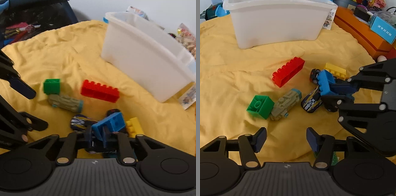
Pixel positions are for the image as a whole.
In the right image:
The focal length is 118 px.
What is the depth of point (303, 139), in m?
0.174
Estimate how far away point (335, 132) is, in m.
0.181
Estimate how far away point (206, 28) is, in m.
0.285
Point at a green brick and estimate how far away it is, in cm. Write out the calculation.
Location: (260, 106)
Opposite edges: (255, 116), (266, 95)
Size in the image = √((266 - 255)² + (116 - 95)²) = 24 px
Physical size ≈ 3.6 cm
Distance = focal length · physical size / size in the image = 118 · 3.6 / 24 = 17.7 cm
